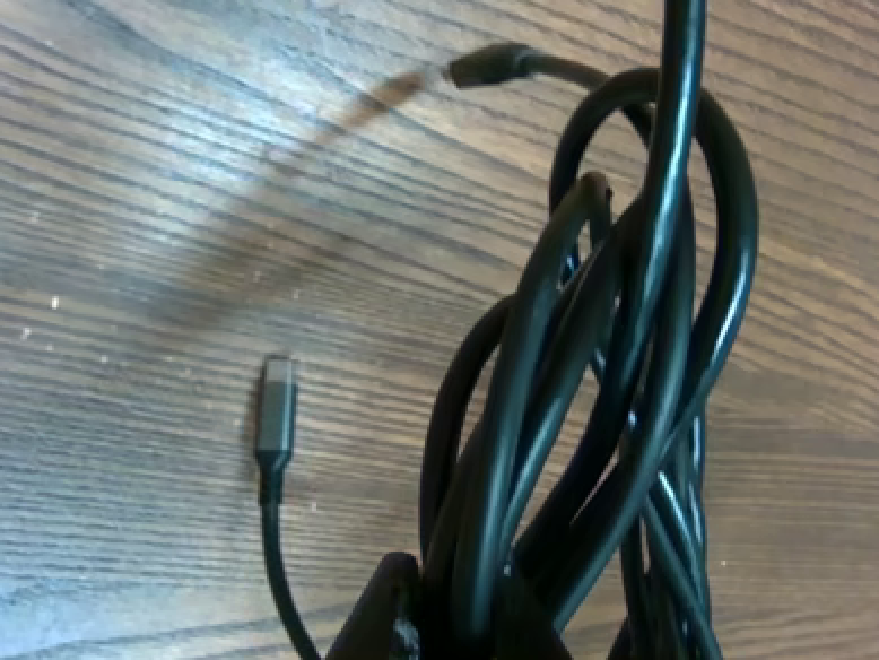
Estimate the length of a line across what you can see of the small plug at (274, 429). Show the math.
Actual size: about 4.6 cm
Opposite edges: (269, 503), (280, 359)
Size in the image = sqrt((280 - 269)^2 + (503 - 359)^2) = 144 px
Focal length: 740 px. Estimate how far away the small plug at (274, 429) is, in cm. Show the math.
Distance = focal length * actual size / size in the image = 740 * 4.6 / 144 = 23.6 cm
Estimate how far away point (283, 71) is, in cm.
20.9
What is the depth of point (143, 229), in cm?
20.1
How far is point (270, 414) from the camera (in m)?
0.225
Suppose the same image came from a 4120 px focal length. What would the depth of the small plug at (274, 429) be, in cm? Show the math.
Distance = focal length * actual size / size in the image = 4120 * 4.6 / 144 = 131.6 cm
